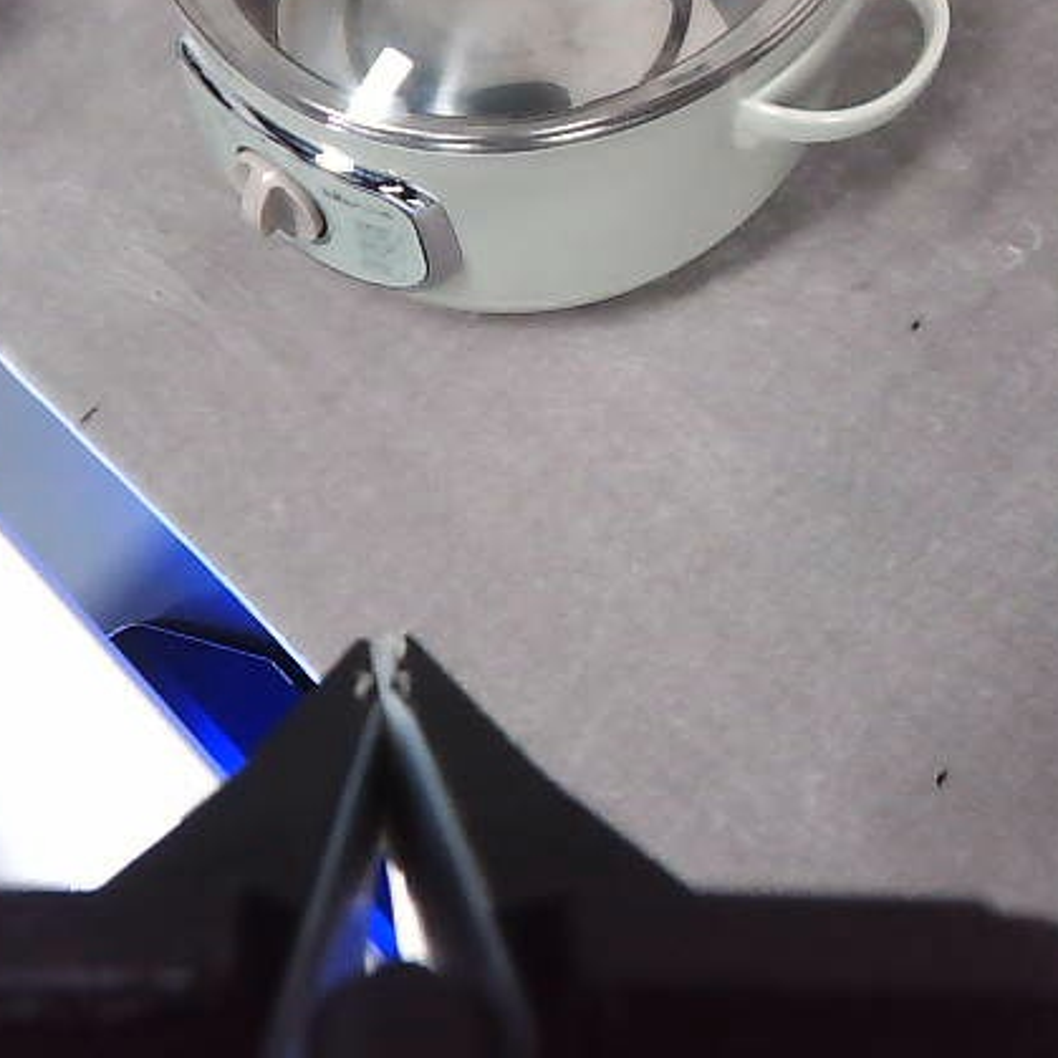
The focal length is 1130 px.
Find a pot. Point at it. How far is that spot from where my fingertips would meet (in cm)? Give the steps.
Where the fingertips would meet: at (385, 667), depth ≈ 13.4 cm
Pot: at (498, 84), depth ≈ 44.8 cm
Forward = object depth − fingertip depth = 44.8 − 13.4 = 31.4 cm
Right of the fingertips ≈ 4.4 cm
Down from the fingertips ≈ -16.9 cm
Straight-line distance = √(forward² + right² + down²) = √(31.4² + 4.4² + (-16.9)²) = 35.9 cm
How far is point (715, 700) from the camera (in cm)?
40.6
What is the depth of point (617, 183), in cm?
35.0
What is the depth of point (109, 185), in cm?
50.4
